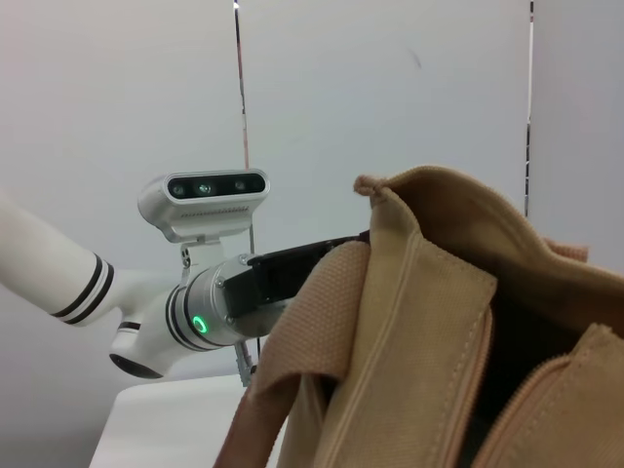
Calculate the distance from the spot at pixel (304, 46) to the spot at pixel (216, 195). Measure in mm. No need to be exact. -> 338
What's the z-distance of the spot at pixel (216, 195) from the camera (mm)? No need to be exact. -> 485
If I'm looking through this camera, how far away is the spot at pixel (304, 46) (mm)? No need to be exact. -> 745
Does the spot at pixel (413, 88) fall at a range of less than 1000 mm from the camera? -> Yes.
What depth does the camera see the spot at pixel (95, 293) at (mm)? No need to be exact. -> 497
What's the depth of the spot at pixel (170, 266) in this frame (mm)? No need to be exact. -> 784
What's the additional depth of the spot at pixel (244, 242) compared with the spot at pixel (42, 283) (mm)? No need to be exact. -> 317
